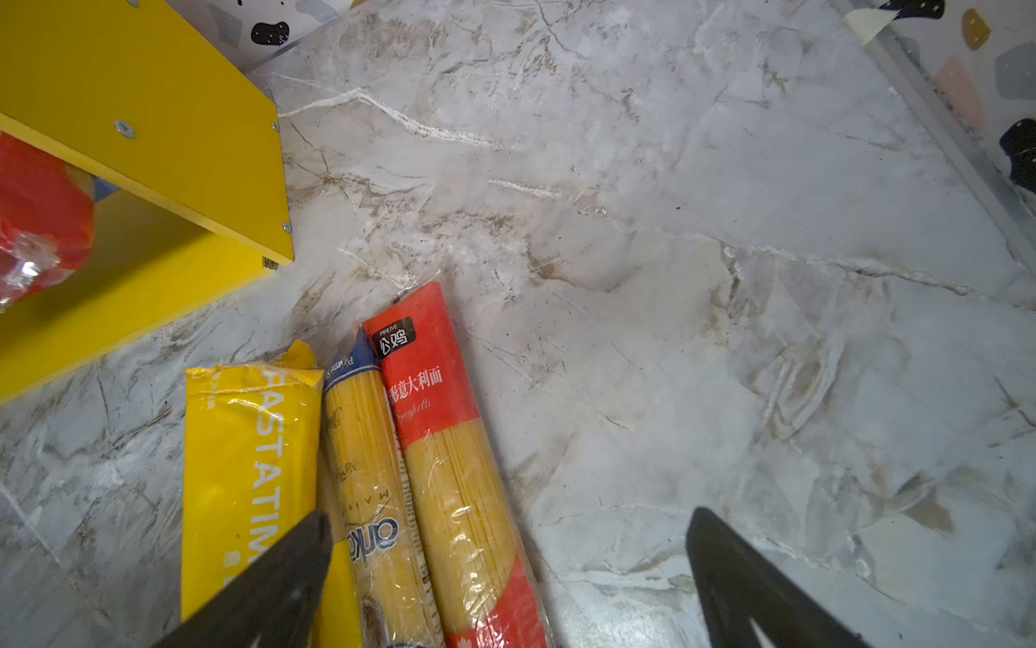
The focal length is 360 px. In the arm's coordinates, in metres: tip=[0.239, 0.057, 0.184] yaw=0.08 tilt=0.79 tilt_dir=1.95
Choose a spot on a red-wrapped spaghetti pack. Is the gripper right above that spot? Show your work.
Red-wrapped spaghetti pack: at (491, 613)
Where the gripper would land: (577, 467)
Offset right in the image ≈ -0.053 m
Offset up in the image ≈ -0.076 m
Image right, in the arm's axes = (cos(yaw), sin(yaw)) = (cos(0.08), sin(0.08)) = (0.997, 0.080)
Image up, in the arm's axes = (-sin(yaw), cos(yaw)) = (-0.080, 0.997)
Move = offset right × image right + offset up × image up = -0.053 × (0.997, 0.080) + (-0.076) × (-0.080, 0.997) = (-0.047, -0.080) m
Target = tip + move = (0.239, 0.057) + (-0.047, -0.080) = (0.192, -0.023) m
Length of the move = √((-0.047)² + (-0.080)²) = 0.093 m
Lined up (within 0.02 m)? 0.093 ≥ 0.02, so no
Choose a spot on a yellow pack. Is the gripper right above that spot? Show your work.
Yellow pack: at (253, 406)
Where the gripper would land: (577, 467)
Offset right in the image ≈ -0.202 m
Offset up in the image ≈ 0.039 m
Image right, in the arm's axes = (cos(yaw), sin(yaw)) = (cos(0.08), sin(0.08)) = (0.997, 0.080)
Image up, in the arm's axes = (-sin(yaw), cos(yaw)) = (-0.080, 0.997)
Move = offset right × image right + offset up × image up = -0.202 × (0.997, 0.080) + 0.039 × (-0.080, 0.997) = (-0.205, 0.023) m
Target = tip + move = (0.239, 0.057) + (-0.205, 0.023) = (0.034, 0.080) m
Length of the move = √((-0.205)² + 0.023²) = 0.206 m
Lined up (within 0.02 m)? 0.206 ≥ 0.02, so no
